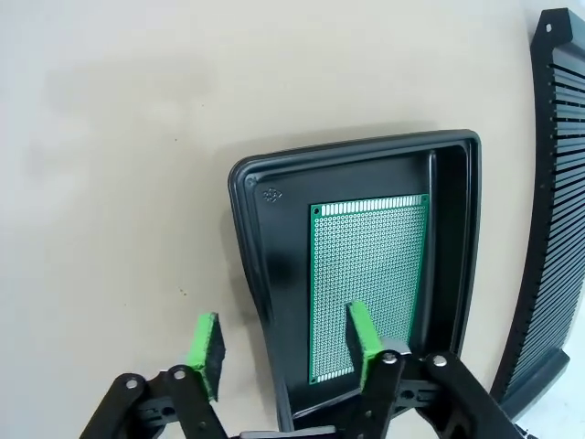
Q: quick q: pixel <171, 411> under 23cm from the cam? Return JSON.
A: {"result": true}
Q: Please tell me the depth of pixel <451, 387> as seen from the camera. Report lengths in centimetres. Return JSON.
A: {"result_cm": 8.1}
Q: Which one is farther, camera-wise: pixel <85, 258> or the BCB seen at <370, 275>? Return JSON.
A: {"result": "BCB seen at <370, 275>"}
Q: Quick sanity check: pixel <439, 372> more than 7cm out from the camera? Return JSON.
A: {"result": true}
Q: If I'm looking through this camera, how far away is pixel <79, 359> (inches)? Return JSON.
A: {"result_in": 5.3}
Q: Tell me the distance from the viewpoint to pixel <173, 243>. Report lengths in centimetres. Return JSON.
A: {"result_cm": 14.2}
